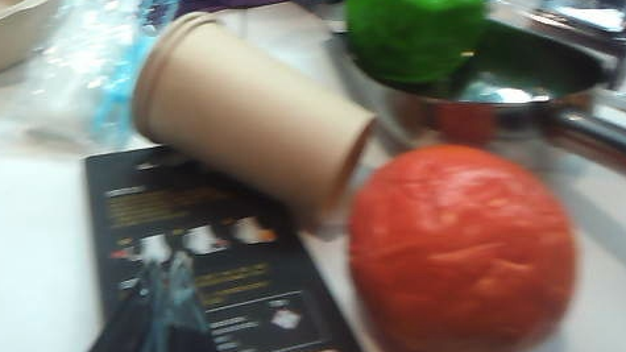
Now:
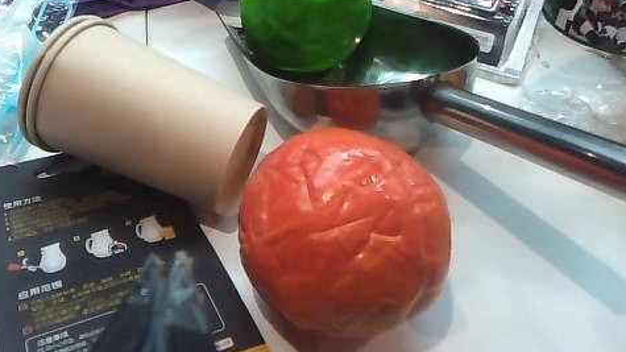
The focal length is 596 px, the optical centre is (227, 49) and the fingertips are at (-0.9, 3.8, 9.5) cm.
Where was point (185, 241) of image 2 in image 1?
[283, 246]
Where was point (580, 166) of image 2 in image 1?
out of view
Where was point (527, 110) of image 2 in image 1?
out of view
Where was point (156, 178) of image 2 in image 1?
[259, 179]
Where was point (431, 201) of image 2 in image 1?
[562, 231]
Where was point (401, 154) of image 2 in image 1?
[531, 179]
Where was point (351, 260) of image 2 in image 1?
[473, 285]
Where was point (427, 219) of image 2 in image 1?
[557, 250]
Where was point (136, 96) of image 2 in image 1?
[247, 96]
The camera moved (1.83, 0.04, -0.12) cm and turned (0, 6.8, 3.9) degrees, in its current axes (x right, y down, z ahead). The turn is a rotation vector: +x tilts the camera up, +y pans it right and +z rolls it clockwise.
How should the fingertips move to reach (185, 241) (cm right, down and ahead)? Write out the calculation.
Match in image 1: (283, 246)
Lens distortion: small
Corrected for the turn = (283, 246) rotated by (0, -6.8, -3.9) degrees = (225, 243)
Parallax in x = 225 - 185 = 40 px
Pixels from centre = 225 - 227 = -2 px
Depth = (focal length × move right - pixels from centre × move ahead) / parallax = (596 × 1.83 - (-2) × (-0.12)) / 40 = (1090.68 - 0.24) / 40 = 1090.44 / 40 = 27.3 cm
Right of the camera = (x - centre x) × depth / focal length = (185 - 227) × 27.3 / 596 = -1.9 cm
Down from the camera = (y - centre y) × depth / focal length = (241 - 49) × 27.3 / 596 = 8.8 cm
From the fingertips = (right, down, depth) - fingertips = (-1.9, 8.8, 27.3) - (-0.9, 3.8, 9.5) = (-1.0, 5.0, 17.8) cm
Between the fingers? no
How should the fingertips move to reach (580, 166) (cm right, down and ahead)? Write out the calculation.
Match in image 1: out of view, so can't triangulate
Estimated depth ≈ 21.4 cm
Right of the camera = (x - centre x) × depth / focal length = (580 - 227) × 21.4 / 596 = 12.7 cm
Down from the camera = (y - centre y) × depth / focal length = (166 - 49) × 21.4 / 596 = 4.2 cm
From the fingertips = (right, down, depth) - fingertips = (12.7, 4.2, 21.4) - (-0.9, 3.8, 9.5) = (13.6, 0.4, 11.9) cm
Between the fingers? no
